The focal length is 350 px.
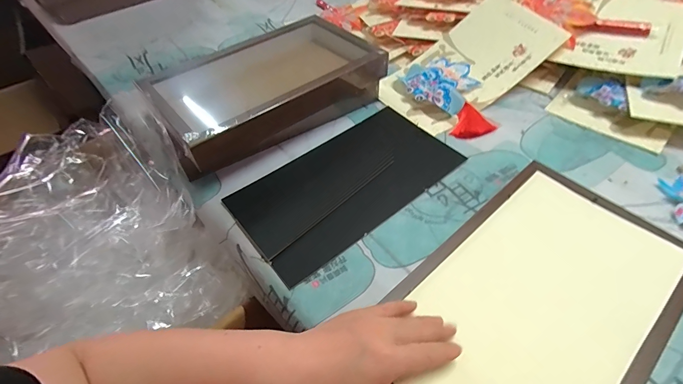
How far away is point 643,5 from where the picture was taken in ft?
2.055

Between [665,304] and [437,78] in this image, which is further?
[437,78]

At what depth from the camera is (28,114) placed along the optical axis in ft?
3.555

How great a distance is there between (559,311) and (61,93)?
1360 mm

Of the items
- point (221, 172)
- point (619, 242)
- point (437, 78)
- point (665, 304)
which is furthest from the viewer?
point (437, 78)

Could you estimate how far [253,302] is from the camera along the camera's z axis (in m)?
0.485

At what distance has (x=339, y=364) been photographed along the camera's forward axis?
26.3cm

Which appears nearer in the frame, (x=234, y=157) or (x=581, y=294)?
(x=581, y=294)

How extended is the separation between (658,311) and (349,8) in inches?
32.34

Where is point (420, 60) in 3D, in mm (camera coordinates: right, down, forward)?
(153, -255, 684)

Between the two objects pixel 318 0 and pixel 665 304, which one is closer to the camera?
pixel 665 304

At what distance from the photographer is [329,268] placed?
1.388 feet

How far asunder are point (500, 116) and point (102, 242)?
66.1 cm

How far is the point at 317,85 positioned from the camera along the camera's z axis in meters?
0.522

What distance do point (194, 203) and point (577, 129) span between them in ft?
2.009

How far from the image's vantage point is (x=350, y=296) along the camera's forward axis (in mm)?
402

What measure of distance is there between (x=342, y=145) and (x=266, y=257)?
214mm

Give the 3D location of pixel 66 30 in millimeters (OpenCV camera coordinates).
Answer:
(-693, -408, 891)

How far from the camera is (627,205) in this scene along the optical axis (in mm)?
479

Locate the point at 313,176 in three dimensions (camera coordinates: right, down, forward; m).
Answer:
(-0.040, -0.022, 0.507)

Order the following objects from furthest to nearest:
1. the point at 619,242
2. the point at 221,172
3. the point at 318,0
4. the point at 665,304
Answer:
1. the point at 318,0
2. the point at 221,172
3. the point at 619,242
4. the point at 665,304

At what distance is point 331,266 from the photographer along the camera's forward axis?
424mm

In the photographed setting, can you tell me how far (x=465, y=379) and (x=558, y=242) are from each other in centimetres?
19.5
